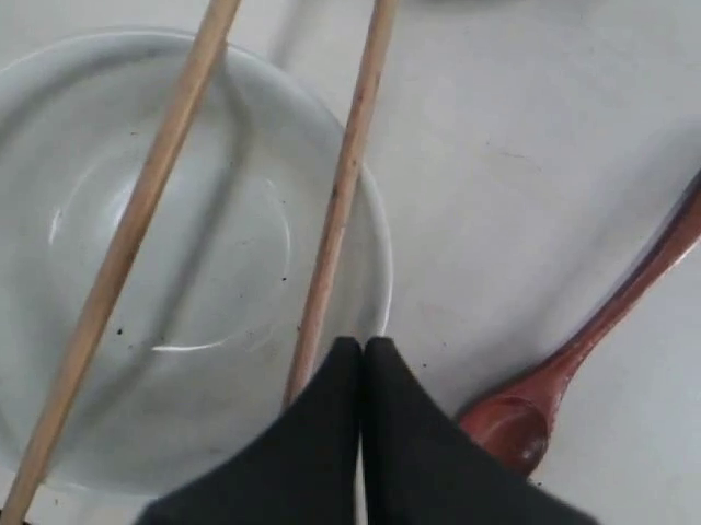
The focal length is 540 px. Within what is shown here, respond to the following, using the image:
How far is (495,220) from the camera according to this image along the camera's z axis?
208mm

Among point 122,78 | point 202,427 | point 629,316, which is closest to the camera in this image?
point 122,78

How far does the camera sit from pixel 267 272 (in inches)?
7.65

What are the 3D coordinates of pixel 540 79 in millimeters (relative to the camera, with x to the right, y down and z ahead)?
(71, -61, 204)

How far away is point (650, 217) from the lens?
0.213 metres

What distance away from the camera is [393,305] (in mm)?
207

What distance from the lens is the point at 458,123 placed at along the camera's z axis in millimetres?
202

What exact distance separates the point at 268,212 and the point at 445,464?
0.443ft

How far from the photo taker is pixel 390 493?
0.202 feet

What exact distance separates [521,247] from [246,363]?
0.368 feet

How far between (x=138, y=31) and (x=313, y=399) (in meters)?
0.104

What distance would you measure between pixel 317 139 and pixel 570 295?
0.409ft

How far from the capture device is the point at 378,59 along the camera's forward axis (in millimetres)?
197

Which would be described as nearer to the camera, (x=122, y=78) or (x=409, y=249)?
(x=122, y=78)

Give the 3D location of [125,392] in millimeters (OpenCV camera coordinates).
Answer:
(-75, 51, 182)

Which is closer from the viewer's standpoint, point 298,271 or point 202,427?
point 202,427

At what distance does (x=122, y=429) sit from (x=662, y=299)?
0.204m

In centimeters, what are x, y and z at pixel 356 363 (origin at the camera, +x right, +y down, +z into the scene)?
(0.1, 2.3, 10.2)

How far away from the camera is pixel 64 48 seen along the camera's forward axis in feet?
0.449

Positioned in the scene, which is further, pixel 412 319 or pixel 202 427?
pixel 412 319

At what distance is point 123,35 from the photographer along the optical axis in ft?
0.450

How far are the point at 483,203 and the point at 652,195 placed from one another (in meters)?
0.067

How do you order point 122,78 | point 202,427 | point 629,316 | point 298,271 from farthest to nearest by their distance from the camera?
point 629,316, point 298,271, point 202,427, point 122,78
